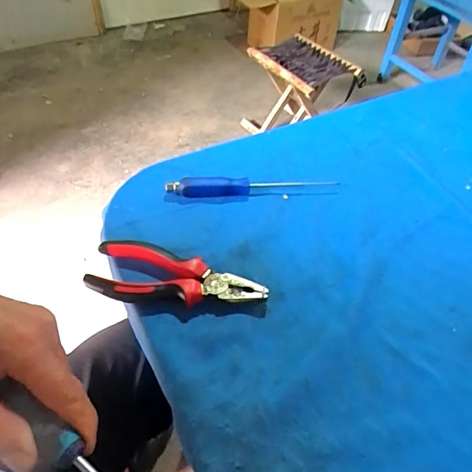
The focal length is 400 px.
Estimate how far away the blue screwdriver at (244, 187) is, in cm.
44.1
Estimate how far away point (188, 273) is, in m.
0.351
